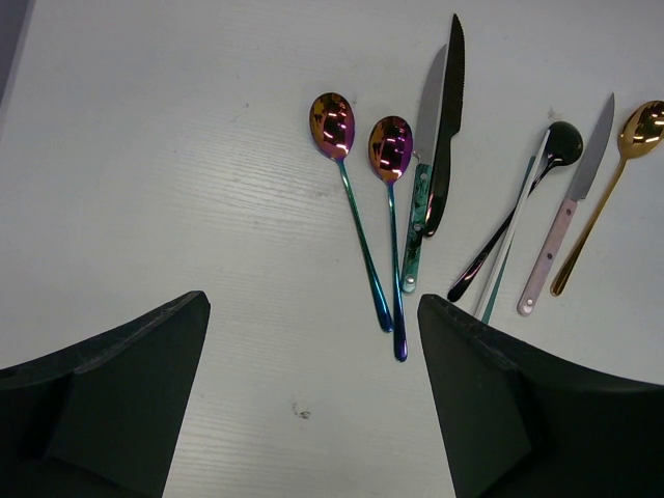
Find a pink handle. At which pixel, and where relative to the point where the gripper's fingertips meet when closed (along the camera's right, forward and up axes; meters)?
(550, 259), offset (0.205, 0.211, 0.013)

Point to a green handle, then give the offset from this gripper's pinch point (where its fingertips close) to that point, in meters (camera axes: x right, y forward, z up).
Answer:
(420, 208), offset (0.086, 0.201, 0.058)

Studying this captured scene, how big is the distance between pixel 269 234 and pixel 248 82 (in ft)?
0.45

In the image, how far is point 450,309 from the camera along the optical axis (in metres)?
0.12

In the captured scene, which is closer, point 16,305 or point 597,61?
point 16,305

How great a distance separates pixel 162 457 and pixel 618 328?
40.1 centimetres

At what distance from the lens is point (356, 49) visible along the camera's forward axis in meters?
0.37

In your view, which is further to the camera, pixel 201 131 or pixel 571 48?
pixel 571 48

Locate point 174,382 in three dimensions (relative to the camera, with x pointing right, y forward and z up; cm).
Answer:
(-4.5, 12.0, -3.8)

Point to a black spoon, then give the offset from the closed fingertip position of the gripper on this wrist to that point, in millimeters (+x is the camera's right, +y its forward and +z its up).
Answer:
[560,143], offset (218, 216, 119)

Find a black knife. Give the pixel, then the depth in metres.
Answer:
(448,114), 0.365 metres

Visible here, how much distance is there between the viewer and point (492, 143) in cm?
37.0

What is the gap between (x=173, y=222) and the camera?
33.4 cm

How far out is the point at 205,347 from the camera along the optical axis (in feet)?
1.07

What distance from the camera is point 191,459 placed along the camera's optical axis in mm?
316

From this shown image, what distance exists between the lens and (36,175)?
0.33 m

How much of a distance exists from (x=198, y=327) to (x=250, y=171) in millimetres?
225

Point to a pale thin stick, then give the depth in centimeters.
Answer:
[507, 242], 35.3 centimeters

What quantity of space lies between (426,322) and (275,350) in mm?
213

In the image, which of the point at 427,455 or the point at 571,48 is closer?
the point at 427,455

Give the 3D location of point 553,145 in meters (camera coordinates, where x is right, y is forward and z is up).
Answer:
(0.205, 0.364, 0.100)

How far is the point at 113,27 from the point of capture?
0.34 meters
